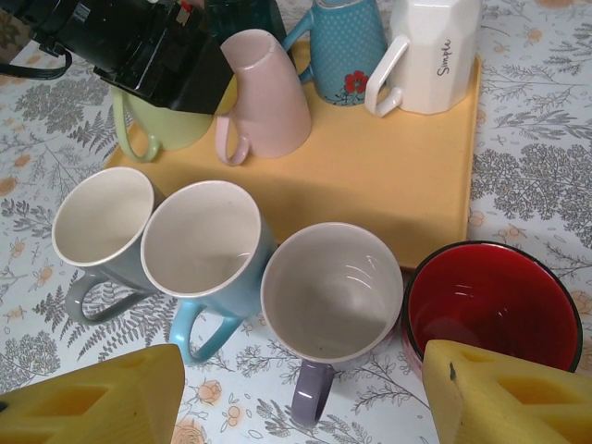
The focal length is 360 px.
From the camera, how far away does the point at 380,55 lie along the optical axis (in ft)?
1.170

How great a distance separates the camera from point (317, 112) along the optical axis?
15.64 inches

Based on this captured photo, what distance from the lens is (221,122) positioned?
0.338 m

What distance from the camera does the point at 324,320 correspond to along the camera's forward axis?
11.14 inches

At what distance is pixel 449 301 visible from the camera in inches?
10.45

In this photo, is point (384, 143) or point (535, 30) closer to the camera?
point (384, 143)

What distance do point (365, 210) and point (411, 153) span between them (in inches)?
3.00

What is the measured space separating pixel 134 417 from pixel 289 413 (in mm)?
227

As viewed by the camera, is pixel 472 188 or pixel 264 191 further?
pixel 264 191

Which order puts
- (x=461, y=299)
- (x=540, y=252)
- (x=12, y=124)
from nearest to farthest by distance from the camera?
(x=461, y=299)
(x=540, y=252)
(x=12, y=124)

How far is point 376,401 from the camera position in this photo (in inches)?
10.23

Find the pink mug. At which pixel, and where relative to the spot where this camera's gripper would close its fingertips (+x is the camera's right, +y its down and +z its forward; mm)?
(268, 92), offset (-28, -149, 225)

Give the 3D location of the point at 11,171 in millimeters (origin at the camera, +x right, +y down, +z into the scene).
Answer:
(-368, -64, 457)

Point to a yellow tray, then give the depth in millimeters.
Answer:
(370, 176), 346 millimeters

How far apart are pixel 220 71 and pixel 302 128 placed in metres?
0.114

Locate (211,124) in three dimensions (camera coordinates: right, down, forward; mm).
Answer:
(-102, -113, 420)

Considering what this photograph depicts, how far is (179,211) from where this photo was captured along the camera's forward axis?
257mm

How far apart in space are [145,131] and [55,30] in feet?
0.627

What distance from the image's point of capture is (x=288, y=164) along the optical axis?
0.372m
